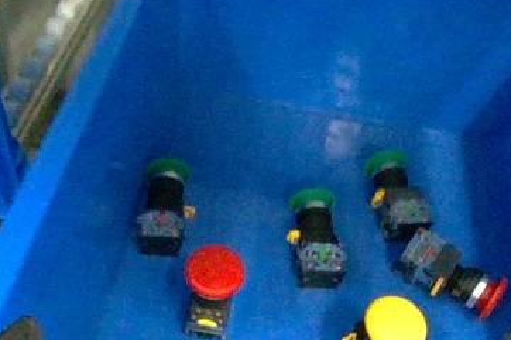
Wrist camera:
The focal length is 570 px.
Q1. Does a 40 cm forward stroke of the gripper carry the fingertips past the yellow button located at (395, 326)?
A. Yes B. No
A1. A. Yes

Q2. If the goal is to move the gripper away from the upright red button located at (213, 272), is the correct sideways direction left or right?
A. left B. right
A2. B. right

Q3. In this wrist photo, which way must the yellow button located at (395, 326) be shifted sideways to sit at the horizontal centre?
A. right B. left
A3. B. left

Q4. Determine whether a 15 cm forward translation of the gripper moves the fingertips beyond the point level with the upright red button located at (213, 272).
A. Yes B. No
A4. B. No

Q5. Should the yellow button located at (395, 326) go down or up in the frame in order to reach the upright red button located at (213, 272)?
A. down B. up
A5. B. up

